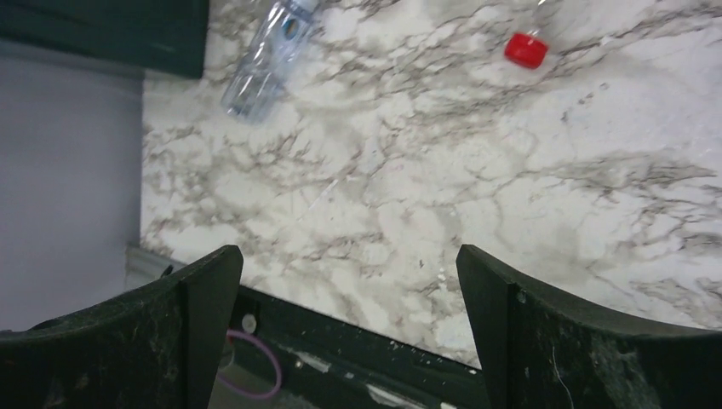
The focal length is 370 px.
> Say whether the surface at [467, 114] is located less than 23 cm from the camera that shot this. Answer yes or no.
no
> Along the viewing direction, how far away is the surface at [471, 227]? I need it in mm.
366 mm
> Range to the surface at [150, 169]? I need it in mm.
683 mm
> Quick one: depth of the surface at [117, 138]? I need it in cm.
69.7 cm
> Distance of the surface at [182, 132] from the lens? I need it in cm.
62.2 cm
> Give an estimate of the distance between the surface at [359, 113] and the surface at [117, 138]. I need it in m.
0.537 m
